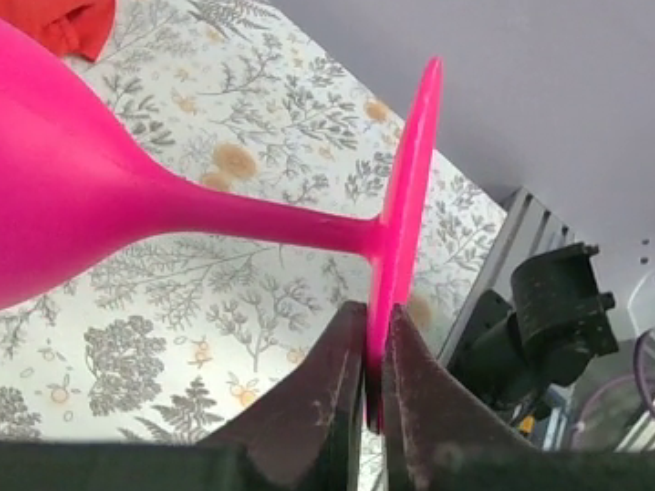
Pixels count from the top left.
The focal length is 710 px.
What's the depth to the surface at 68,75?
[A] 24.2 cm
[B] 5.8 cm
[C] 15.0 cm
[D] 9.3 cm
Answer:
C
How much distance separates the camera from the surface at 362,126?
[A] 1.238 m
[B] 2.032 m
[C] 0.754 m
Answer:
C
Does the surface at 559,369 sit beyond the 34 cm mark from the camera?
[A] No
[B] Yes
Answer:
B
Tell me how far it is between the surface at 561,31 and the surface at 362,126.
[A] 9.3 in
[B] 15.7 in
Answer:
A
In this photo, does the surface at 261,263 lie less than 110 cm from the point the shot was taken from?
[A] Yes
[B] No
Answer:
A
